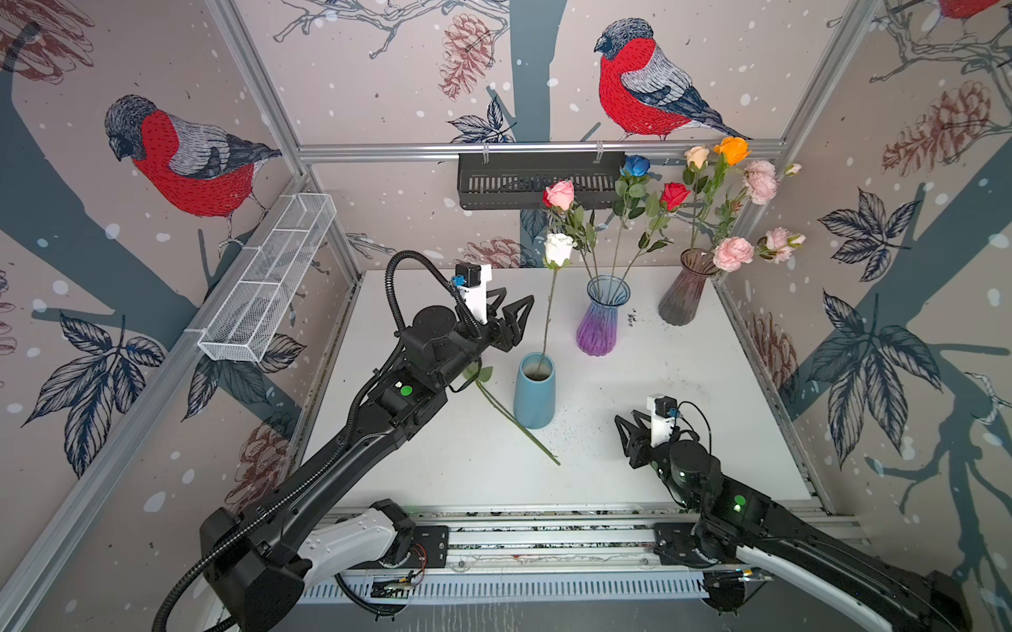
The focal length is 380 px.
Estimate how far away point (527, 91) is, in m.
0.898
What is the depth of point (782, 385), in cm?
99.6
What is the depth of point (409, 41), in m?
0.819
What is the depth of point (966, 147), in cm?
56.3
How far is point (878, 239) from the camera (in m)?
0.707
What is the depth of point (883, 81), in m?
0.708
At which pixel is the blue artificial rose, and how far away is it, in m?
(630, 188), 0.853 m
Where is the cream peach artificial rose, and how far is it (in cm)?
(697, 157), 90.2 cm
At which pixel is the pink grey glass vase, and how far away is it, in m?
(679, 304), 1.072 m
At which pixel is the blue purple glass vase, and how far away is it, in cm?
(597, 328), 109.8 cm
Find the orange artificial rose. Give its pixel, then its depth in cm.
(732, 150), 88.7 cm
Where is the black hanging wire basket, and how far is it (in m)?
(498, 180), 1.104 m
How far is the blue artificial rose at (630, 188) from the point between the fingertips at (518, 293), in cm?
39.2
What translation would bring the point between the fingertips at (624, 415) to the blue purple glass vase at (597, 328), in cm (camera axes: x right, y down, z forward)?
0.5, -16.3, 29.2
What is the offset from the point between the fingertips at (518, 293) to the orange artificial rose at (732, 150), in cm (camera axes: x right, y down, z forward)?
49.5, -33.7, 21.9
